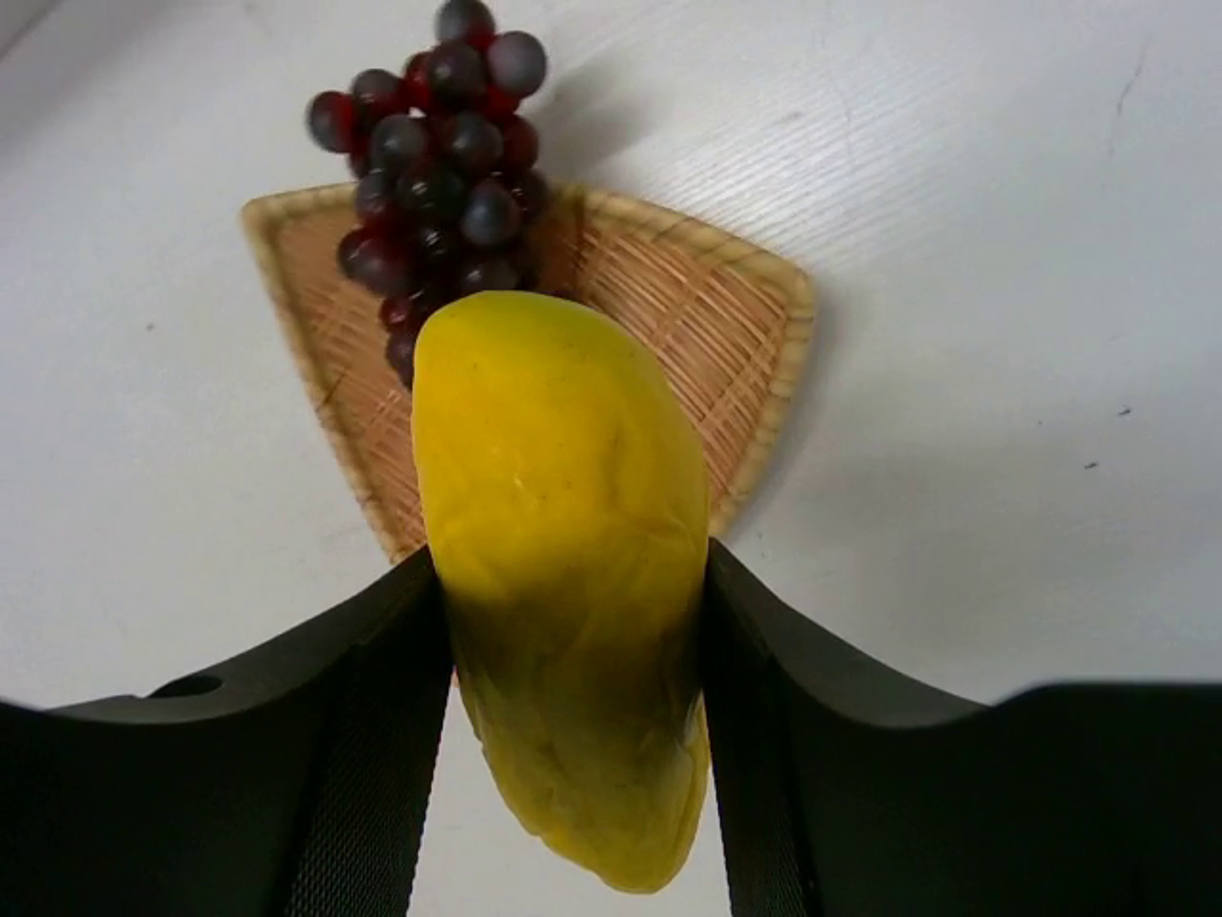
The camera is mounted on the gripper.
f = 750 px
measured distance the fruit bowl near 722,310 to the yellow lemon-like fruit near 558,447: 189 millimeters
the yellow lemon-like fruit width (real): 41 millimeters
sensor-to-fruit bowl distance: 280 millimeters
